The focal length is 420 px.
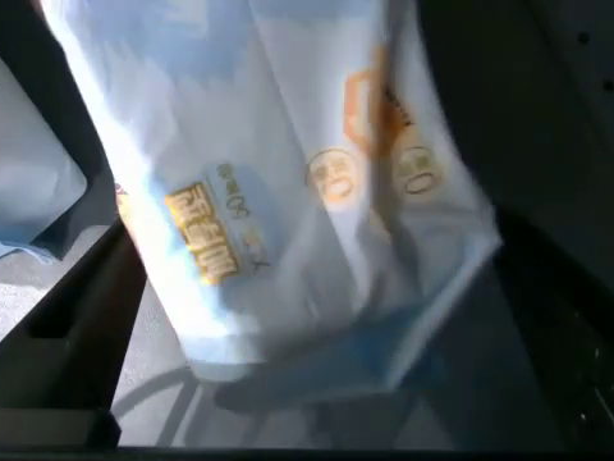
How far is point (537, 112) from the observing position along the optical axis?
0.20 meters

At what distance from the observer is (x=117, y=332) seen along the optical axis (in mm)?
98

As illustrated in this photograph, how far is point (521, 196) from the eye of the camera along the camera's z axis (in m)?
0.20

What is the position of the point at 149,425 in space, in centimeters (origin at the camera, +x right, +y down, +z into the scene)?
(-6.5, 8.0, 16.8)

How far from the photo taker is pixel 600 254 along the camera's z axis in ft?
0.69

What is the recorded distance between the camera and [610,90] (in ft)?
0.59

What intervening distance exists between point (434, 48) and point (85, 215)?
16.6 centimetres

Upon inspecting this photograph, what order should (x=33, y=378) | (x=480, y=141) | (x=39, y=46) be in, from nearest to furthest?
(x=33, y=378) < (x=39, y=46) < (x=480, y=141)

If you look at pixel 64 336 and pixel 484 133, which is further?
pixel 484 133

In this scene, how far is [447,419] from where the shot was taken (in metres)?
0.20

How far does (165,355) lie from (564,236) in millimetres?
190

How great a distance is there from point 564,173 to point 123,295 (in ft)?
0.64

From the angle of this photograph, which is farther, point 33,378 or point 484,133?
point 484,133

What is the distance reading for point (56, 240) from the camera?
0.535 feet

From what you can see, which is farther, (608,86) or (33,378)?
(608,86)

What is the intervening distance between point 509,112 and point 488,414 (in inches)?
5.43

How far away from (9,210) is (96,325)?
7.2 cm

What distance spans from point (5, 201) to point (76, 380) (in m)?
0.08

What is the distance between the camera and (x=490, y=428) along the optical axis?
0.653 feet

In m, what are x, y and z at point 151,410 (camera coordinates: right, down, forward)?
(-0.064, 0.073, 0.169)

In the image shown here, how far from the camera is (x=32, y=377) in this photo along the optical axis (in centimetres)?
7.2

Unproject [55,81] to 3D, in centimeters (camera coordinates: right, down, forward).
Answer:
(-9.9, -5.8, 16.0)

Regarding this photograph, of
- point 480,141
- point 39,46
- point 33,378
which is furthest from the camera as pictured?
point 480,141
